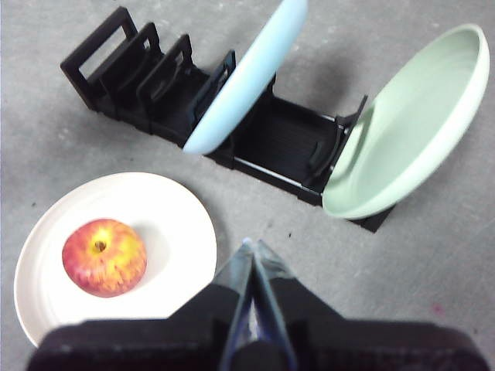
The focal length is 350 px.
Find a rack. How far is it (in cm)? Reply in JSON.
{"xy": [271, 146], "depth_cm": 43.0}
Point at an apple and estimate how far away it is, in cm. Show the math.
Position in the image: (104, 256)
Opposite edges: (77, 229), (134, 286)
Size in pixels = sqrt((134 - 77)^2 + (286 - 229)^2) = 81 px
Actual size ≈ 7.4 cm
Depth = focal length * actual size / size in pixels = 350 * 7.4 / 81 = 32.0 cm
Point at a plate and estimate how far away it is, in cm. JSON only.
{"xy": [177, 224], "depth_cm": 38.0}
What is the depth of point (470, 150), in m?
0.422
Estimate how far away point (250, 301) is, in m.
0.112
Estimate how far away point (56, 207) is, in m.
0.374
